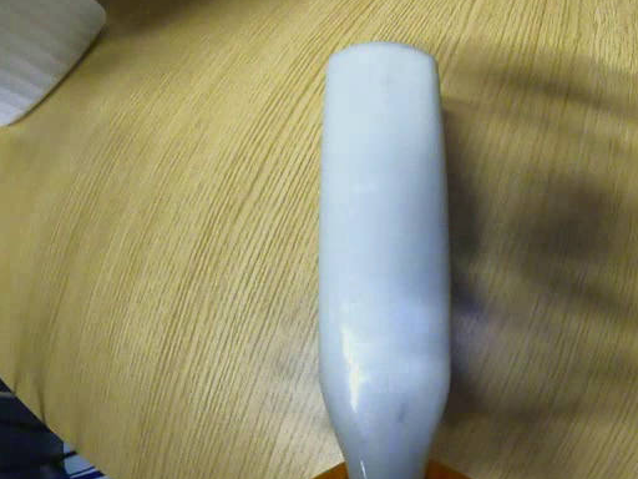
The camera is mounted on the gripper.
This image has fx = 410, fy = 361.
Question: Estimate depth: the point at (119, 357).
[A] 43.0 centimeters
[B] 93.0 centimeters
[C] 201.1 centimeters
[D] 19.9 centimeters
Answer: D

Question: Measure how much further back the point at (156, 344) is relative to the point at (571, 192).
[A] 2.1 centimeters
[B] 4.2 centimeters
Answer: B

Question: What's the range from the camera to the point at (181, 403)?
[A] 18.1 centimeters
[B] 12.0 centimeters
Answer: A

